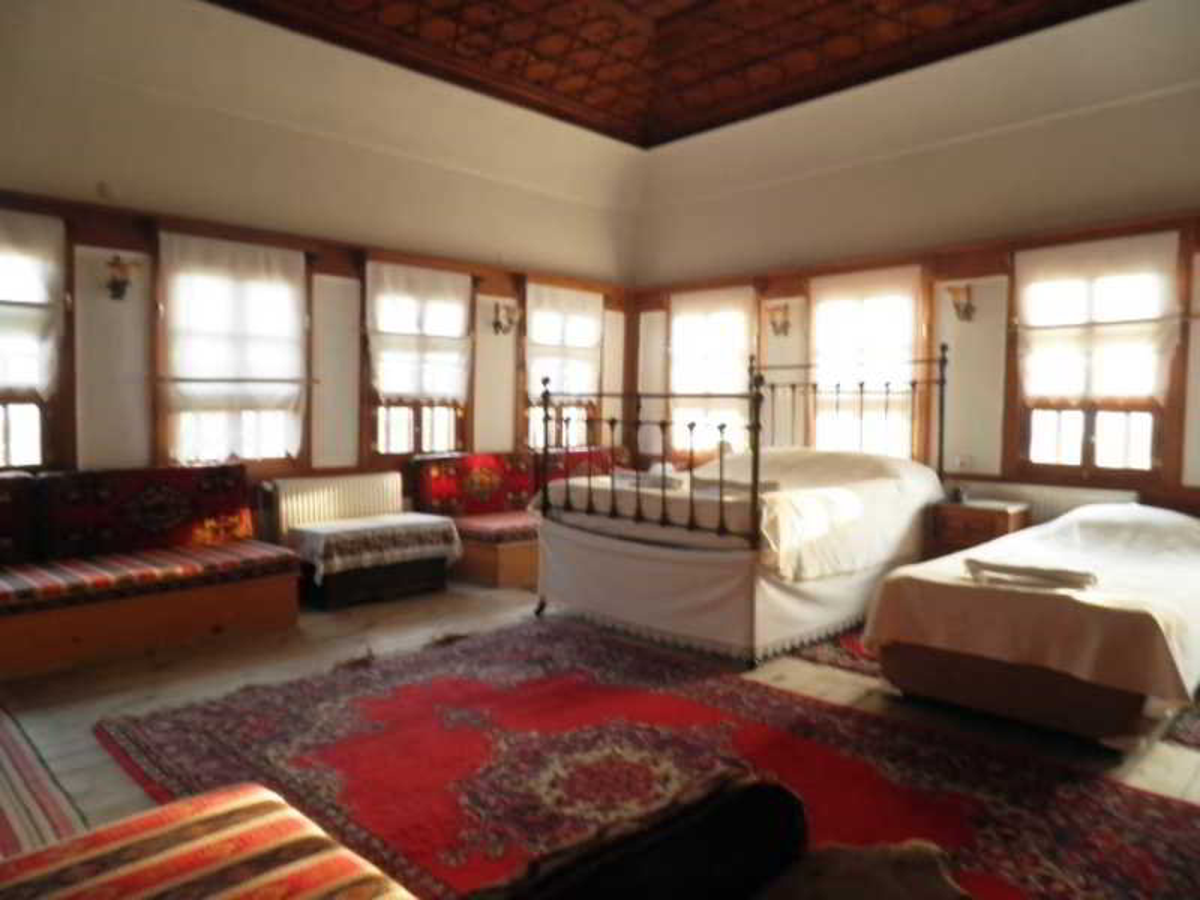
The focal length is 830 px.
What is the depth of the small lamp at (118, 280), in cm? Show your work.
Edge pixels: (120, 254), (115, 300)
Physical span ~ 25.7 cm
Span in the image = sqrt((120 - 115)**2 + (300 - 254)**2) = 46 px
Depth = focal length * physical span / span in the image = 830 * 25.7 / 46 = 463.7 cm
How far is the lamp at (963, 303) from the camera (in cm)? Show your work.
Edge pixels: (961, 284), (967, 322)
Physical span ~ 24.3 cm
Span in the image = sqrt((967 - 961)**2 + (322 - 284)**2) = 38 px
Depth = focal length * physical span / span in the image = 830 * 24.3 / 38 = 530.8 cm
